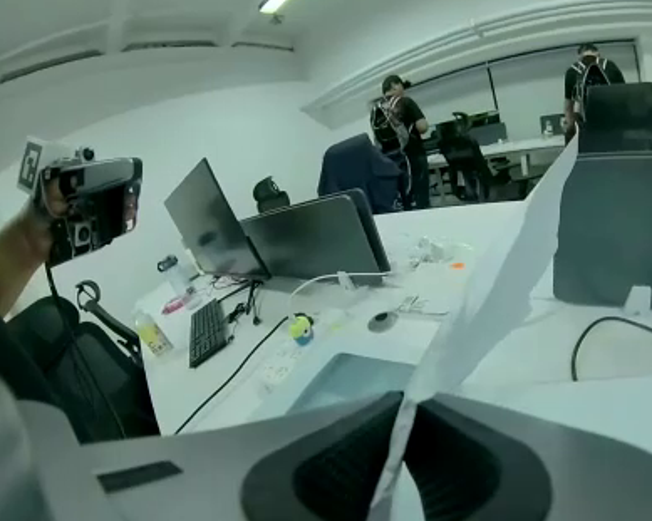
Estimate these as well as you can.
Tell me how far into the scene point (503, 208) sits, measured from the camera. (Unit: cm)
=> 76.7 cm
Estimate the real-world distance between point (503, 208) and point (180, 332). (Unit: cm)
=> 132.7 cm
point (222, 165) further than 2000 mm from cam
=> Yes
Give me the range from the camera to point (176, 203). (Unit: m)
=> 0.965 m
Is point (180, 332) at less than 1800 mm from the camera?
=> Yes
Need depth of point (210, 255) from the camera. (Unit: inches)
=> 39.7 in
